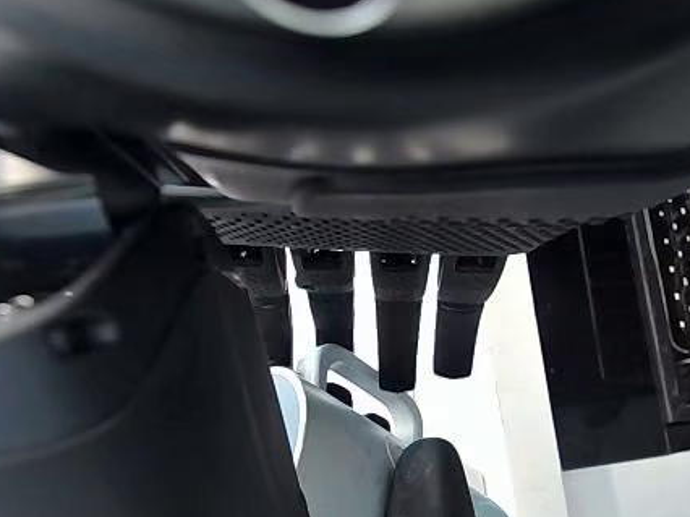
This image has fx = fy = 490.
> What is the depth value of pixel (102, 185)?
I'd estimate 51 millimetres.
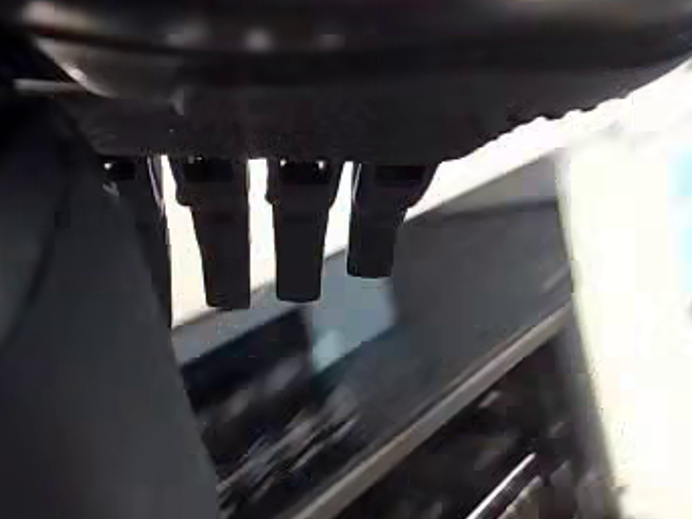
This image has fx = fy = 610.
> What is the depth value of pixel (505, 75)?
I'd estimate 63 millimetres.
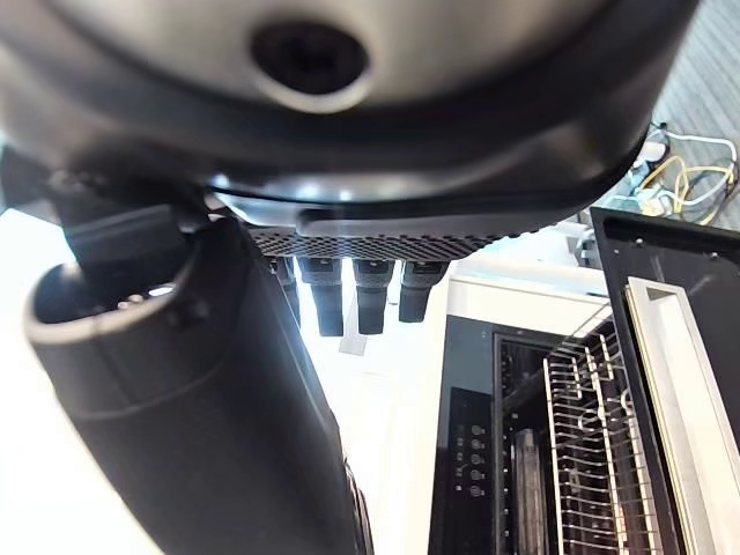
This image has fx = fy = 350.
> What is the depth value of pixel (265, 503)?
I'd estimate 66 millimetres.
